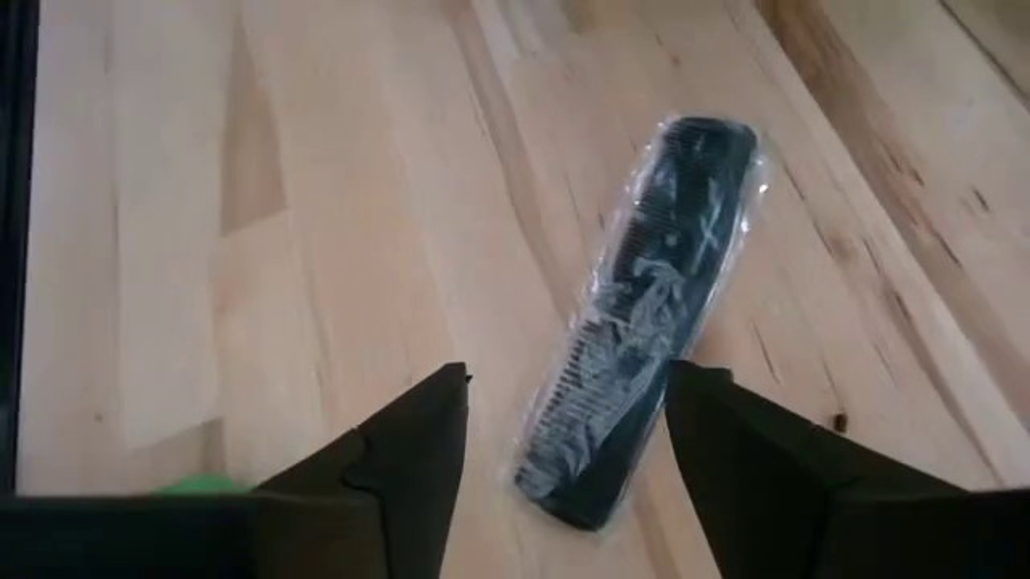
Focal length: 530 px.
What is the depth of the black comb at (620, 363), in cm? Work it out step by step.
Actual span ≈ 12.2 cm
Edges: (557, 515), (723, 121)
Span in the image = √((723 − 557)² + (515 − 121)²) = 428 px
Depth = focal length × actual span / span in the image = 530 × 12.2 / 428 = 15.1 cm
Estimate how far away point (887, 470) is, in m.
0.062
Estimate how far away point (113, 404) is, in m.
0.201
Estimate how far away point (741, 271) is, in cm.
14.9
